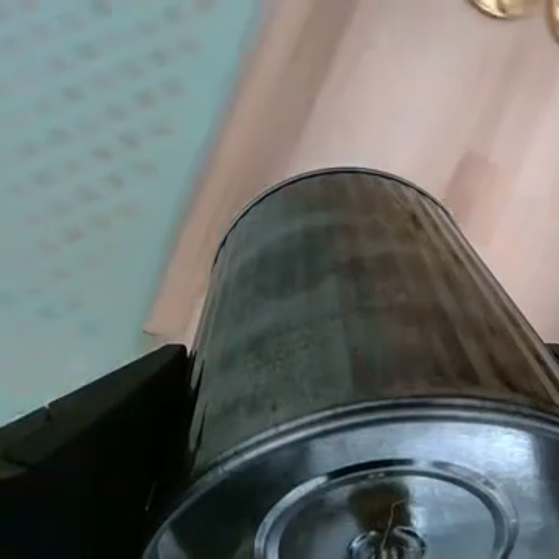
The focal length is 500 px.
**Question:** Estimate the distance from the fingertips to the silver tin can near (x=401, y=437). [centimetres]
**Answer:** 4 cm.

